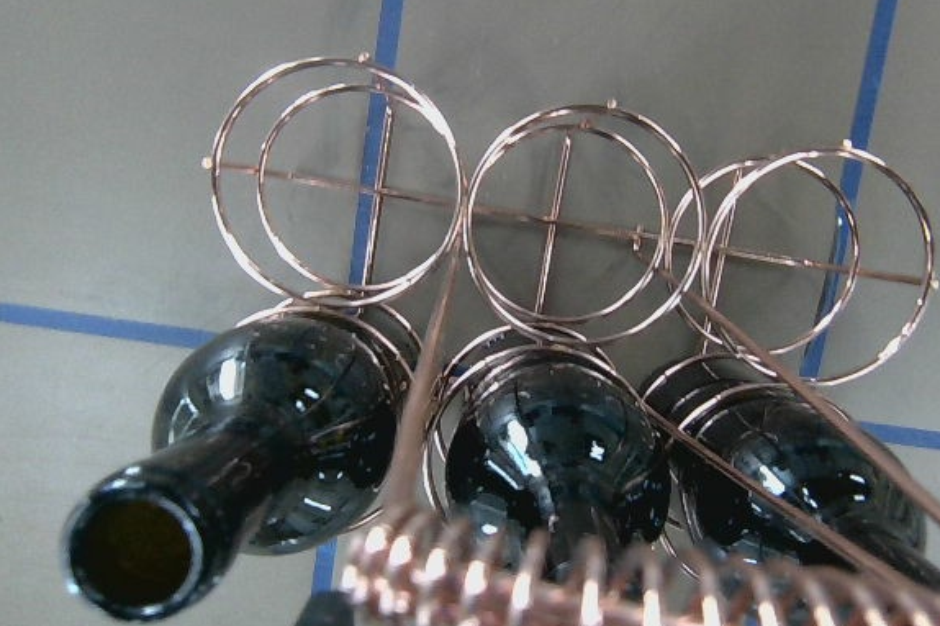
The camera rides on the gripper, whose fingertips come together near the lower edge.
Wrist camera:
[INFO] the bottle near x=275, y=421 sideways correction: Left: 0.075 metres
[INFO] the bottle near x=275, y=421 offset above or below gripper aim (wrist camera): Up: 0.031 metres
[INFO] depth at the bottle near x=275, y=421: 0.191 metres
